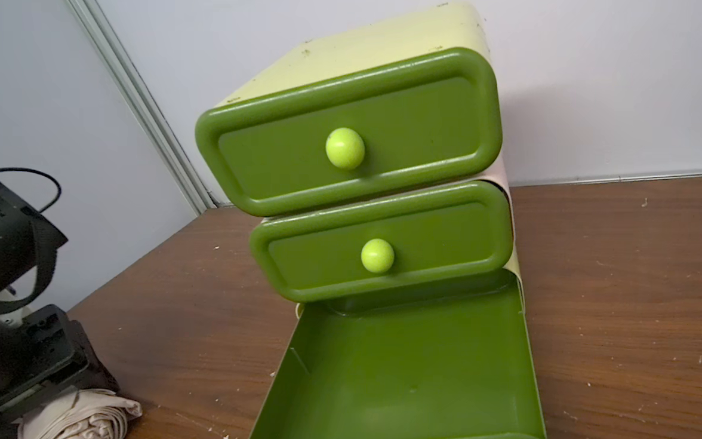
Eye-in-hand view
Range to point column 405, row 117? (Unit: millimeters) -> 259 mm
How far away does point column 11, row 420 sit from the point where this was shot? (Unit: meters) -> 0.394 m
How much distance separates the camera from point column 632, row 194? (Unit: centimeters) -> 43.7 cm
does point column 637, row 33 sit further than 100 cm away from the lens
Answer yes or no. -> no
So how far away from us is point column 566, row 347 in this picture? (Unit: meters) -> 0.294 m
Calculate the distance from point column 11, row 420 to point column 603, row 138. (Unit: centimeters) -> 68.5 cm
